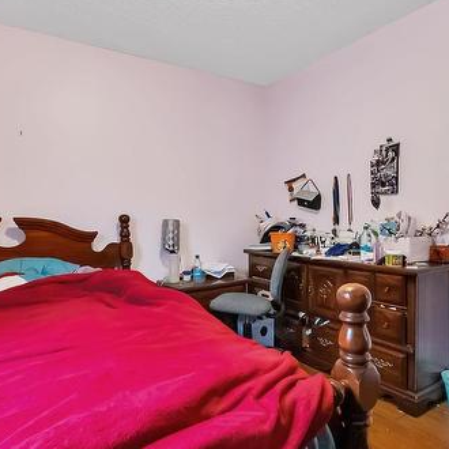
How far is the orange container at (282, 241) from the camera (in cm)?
304.1
